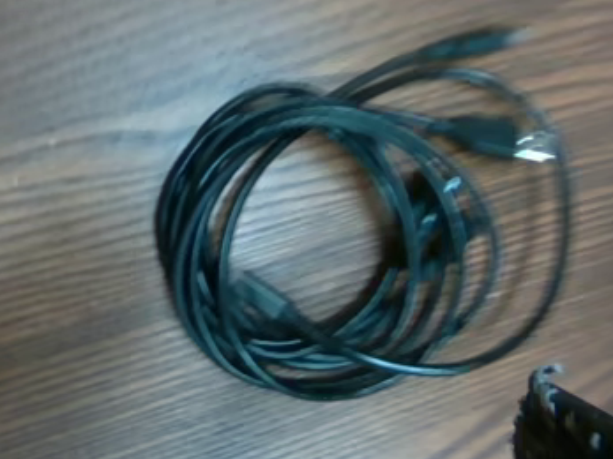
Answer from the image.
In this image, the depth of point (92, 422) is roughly 214 mm.
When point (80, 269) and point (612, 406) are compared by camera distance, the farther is point (612, 406).
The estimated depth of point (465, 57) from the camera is 260 mm.
